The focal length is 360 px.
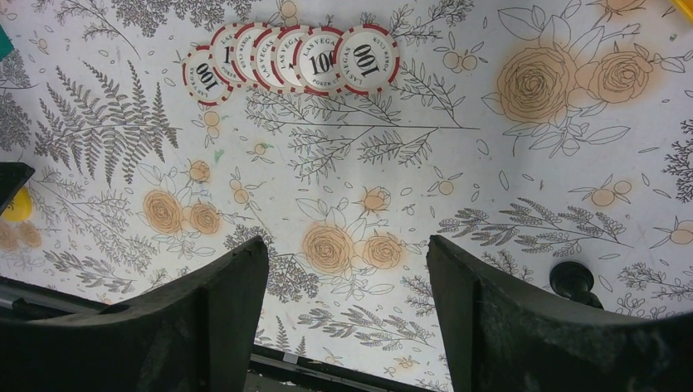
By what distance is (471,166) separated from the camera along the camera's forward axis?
222mm

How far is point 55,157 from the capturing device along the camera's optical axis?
318 mm

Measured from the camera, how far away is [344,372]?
0.303 m

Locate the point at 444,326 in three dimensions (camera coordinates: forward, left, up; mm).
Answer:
(123, -34, -45)

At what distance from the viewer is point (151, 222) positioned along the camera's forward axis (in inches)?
12.20

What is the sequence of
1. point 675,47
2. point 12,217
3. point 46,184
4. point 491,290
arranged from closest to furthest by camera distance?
point 491,290 → point 675,47 → point 46,184 → point 12,217

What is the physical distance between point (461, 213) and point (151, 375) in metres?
0.203

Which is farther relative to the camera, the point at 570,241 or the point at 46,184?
the point at 46,184

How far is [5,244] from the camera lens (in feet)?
1.235

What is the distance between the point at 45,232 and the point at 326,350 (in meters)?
0.301

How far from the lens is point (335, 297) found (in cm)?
28.0

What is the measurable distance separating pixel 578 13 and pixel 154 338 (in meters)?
0.230

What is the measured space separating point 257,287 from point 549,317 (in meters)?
0.098

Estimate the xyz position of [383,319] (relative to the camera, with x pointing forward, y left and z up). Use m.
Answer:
(0.275, -0.029, -0.095)

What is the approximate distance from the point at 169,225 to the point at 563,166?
0.974 ft

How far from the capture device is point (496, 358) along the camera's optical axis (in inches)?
3.13

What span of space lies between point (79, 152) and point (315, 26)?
0.238 m

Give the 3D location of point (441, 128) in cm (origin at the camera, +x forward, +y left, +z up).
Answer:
(22.0, -5.8, 4.2)

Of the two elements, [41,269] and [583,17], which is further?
[41,269]

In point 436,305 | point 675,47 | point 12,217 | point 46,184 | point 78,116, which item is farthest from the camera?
point 12,217

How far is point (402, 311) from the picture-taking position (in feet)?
0.877

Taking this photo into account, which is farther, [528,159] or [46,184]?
[46,184]

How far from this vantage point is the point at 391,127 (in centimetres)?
22.9
